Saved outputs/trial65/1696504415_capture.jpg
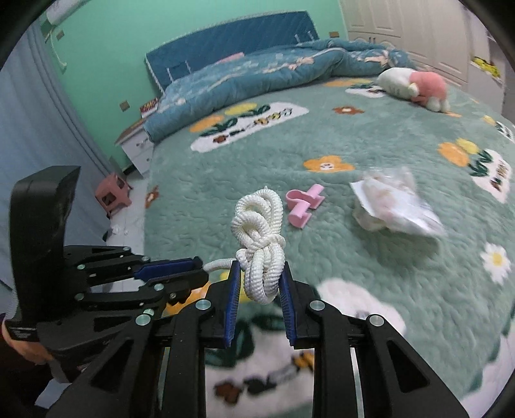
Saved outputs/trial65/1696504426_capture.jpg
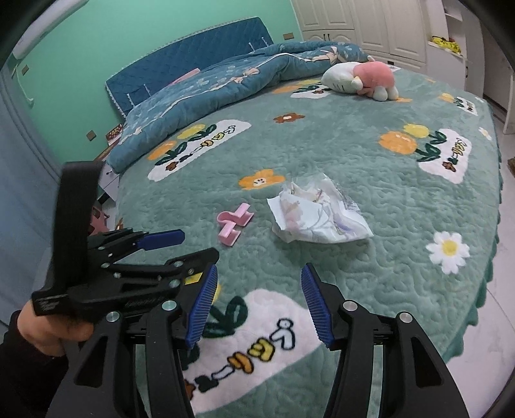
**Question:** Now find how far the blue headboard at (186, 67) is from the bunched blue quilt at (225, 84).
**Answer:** 119.2 centimeters

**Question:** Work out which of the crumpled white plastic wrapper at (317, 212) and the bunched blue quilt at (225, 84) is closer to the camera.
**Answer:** the crumpled white plastic wrapper

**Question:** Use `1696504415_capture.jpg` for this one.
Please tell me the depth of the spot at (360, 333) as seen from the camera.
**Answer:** 6.1 centimeters

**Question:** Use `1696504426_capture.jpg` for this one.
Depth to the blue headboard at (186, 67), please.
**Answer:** 139.2 centimeters

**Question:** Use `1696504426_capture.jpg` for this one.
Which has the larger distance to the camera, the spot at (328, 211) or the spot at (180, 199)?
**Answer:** the spot at (180, 199)

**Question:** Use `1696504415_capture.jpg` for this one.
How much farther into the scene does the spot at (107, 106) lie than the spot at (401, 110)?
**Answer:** 88.2 centimeters

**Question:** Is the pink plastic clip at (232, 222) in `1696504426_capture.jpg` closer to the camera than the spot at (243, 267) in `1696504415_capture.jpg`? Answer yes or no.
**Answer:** no

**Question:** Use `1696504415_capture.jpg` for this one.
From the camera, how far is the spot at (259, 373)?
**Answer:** 15.3 centimeters

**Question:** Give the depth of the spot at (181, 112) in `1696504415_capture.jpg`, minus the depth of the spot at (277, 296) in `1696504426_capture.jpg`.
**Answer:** 41.7 centimeters

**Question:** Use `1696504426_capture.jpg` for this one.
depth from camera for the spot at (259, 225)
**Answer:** 30.1 centimeters

